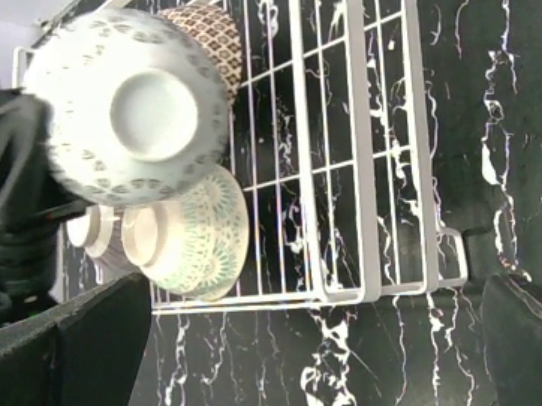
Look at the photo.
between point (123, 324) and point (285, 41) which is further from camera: Point (285, 41)
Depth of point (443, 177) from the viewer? 0.381 m
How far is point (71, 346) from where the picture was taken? 0.107 m
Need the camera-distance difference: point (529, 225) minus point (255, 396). -0.186 m
